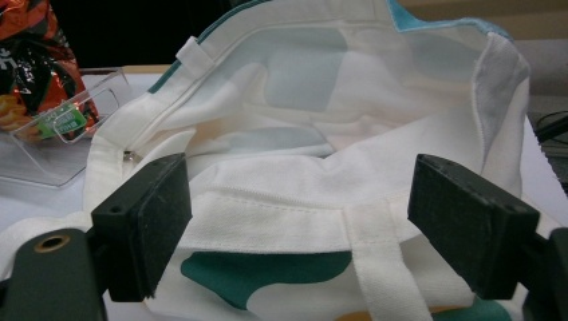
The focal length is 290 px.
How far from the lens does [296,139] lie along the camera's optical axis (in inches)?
12.08

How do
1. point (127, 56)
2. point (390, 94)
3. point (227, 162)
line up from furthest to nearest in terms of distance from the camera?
point (127, 56), point (390, 94), point (227, 162)

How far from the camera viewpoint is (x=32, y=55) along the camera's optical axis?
357 millimetres

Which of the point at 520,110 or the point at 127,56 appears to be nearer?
the point at 520,110

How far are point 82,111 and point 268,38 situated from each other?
27.8 cm

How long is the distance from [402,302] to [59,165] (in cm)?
42.1

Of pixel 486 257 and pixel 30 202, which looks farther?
pixel 30 202

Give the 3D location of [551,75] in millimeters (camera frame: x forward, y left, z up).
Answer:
(1609, -1489, 471)

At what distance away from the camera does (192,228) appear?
133 millimetres

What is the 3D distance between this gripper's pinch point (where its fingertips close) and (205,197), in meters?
0.057

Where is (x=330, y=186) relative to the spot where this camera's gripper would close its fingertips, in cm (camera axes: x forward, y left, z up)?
(6.0, -1.9, -0.9)

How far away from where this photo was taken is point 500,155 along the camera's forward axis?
0.529 ft

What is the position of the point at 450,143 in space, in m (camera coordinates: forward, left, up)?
(0.167, -0.097, 0.010)

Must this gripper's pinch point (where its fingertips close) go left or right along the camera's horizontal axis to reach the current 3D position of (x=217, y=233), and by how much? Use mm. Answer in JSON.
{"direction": "left", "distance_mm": 39}

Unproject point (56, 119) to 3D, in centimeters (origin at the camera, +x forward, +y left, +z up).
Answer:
(35.5, 27.8, 5.0)

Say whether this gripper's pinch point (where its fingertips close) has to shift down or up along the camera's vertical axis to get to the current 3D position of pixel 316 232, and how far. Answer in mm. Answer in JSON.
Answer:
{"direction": "down", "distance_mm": 30}

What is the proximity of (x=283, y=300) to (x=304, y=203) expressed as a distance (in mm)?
55

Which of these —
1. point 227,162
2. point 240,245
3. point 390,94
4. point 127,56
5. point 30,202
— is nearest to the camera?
point 240,245

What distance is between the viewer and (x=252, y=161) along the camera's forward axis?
0.173 meters

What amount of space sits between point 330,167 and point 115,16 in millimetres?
1647

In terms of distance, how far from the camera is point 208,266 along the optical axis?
18.1 centimetres

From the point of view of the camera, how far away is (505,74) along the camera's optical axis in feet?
0.443

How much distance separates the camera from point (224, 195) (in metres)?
0.145

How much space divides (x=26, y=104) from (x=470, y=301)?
1.612 feet

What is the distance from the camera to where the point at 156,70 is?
2.130 ft

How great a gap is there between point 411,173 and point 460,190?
9.3cm

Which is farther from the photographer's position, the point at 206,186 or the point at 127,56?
the point at 127,56
